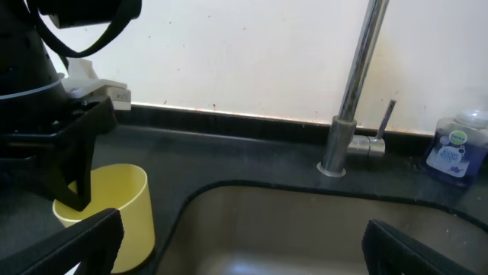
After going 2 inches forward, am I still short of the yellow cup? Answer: yes
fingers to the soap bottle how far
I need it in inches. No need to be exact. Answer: 17
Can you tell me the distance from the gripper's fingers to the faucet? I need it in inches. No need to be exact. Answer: 13
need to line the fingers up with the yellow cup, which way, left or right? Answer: left
